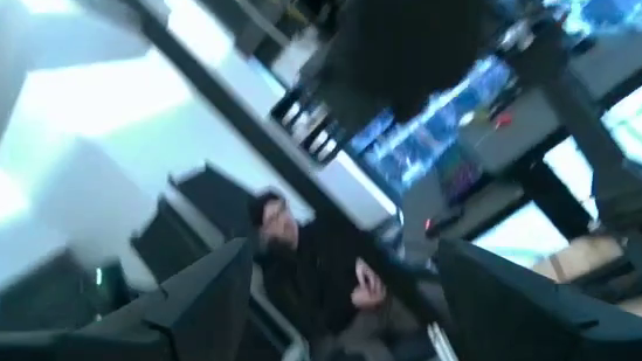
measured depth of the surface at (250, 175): 3.34m
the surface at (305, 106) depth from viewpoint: 0.26m
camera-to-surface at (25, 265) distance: 2.43m
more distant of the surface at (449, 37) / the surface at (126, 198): the surface at (126, 198)
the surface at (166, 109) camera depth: 3.13m
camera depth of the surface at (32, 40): 2.16m
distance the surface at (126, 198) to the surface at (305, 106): 2.64m
